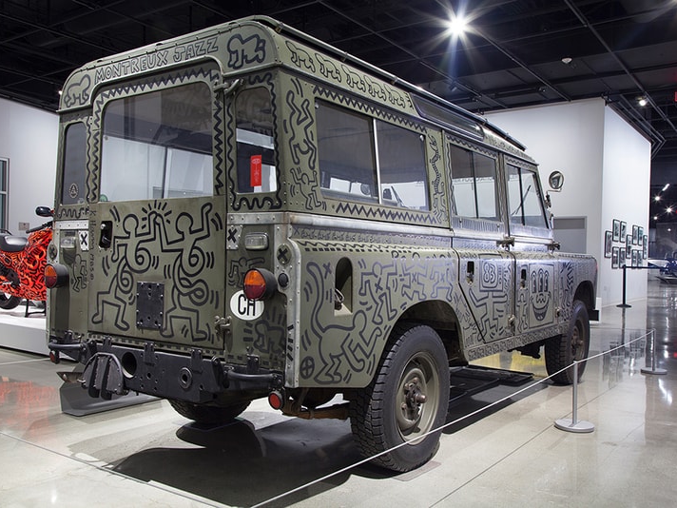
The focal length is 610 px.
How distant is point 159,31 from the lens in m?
12.5

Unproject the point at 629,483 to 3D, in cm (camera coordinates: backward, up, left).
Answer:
(-362, -138, -175)

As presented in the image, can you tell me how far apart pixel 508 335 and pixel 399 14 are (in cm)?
838

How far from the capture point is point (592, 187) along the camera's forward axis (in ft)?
48.7

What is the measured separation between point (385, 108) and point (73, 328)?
2.43m

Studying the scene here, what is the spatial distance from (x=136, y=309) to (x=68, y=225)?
89cm

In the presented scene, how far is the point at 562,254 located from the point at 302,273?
419cm

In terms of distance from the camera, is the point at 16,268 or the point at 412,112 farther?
the point at 16,268

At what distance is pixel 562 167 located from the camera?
49.5 feet

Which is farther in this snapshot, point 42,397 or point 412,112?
point 42,397

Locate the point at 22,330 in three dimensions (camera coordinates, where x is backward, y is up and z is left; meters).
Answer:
(-7.83, -0.98, 4.06)

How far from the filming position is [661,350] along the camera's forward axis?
8.96m

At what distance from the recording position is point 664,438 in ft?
15.1

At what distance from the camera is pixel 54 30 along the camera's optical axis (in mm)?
11827

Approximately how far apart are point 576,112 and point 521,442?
12504mm

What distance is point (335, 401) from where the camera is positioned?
224 inches

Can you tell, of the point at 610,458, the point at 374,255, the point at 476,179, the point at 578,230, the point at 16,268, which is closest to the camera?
the point at 374,255

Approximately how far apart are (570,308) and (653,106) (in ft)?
42.6

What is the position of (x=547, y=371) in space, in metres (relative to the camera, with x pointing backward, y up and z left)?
(-6.69, -1.30, -2.31)

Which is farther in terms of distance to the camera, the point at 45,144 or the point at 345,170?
the point at 45,144

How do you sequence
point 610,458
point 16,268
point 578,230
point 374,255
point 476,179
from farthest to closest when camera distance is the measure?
point 578,230 > point 16,268 > point 476,179 > point 610,458 > point 374,255

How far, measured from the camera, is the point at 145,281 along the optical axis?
11.6 feet

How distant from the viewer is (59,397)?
5764 mm
